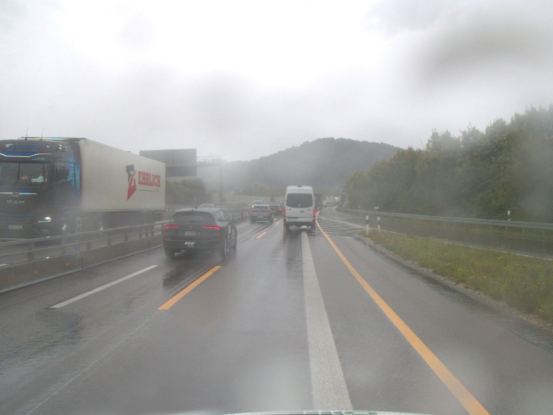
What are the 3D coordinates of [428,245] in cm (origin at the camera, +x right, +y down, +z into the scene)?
(546, 131, 1987)

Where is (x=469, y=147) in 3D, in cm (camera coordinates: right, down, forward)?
(1634, -483, 4661)

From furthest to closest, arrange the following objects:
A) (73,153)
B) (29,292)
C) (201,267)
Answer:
(73,153) > (201,267) > (29,292)

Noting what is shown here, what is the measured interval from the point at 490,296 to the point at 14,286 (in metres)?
8.21

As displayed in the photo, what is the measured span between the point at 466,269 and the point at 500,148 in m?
35.2

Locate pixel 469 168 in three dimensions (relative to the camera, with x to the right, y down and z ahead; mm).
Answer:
(15493, -3000, 44072)

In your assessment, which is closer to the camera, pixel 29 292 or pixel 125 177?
pixel 29 292

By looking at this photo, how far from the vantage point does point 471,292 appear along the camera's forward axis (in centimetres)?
1003

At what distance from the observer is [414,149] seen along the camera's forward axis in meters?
66.3

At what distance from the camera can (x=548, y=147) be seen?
3376 centimetres

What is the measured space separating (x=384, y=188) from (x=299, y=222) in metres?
43.8

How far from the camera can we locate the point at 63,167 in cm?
2152

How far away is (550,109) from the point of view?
159 ft

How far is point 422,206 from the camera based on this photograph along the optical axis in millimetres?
58359

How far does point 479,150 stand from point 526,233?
16369 mm

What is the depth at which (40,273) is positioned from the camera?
1113cm

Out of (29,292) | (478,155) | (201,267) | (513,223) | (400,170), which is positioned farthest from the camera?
(400,170)

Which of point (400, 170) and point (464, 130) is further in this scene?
point (400, 170)

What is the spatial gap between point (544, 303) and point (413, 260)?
25.4 feet

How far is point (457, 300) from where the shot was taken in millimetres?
9026

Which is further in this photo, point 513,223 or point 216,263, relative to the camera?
point 513,223

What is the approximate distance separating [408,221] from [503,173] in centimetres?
963

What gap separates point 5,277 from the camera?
9.70m
